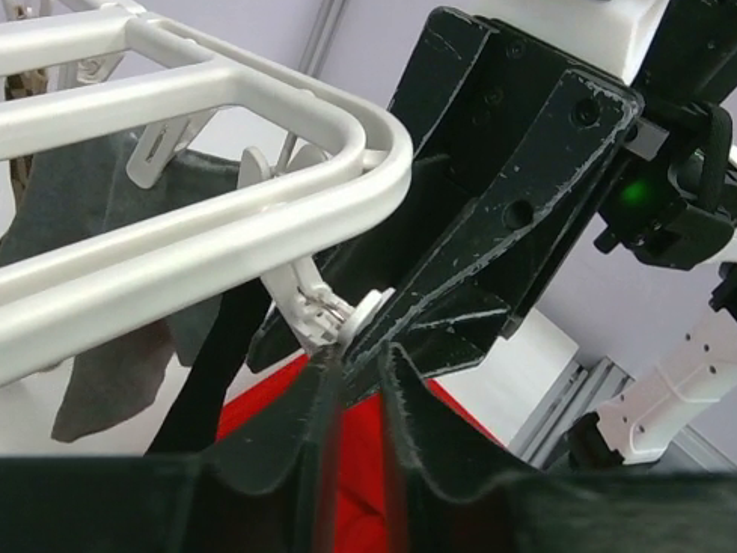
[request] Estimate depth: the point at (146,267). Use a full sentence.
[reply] The depth of the point at (146,267) is 11.3 cm.
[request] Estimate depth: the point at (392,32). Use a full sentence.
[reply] The depth of the point at (392,32) is 99.0 cm.
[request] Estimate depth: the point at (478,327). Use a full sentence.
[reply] The depth of the point at (478,327) is 20.9 cm.
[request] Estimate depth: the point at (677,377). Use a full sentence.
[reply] The depth of the point at (677,377) is 55.2 cm.
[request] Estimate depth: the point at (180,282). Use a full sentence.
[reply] The depth of the point at (180,282) is 11.7 cm.
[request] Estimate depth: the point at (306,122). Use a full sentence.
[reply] The depth of the point at (306,122) is 17.8 cm.
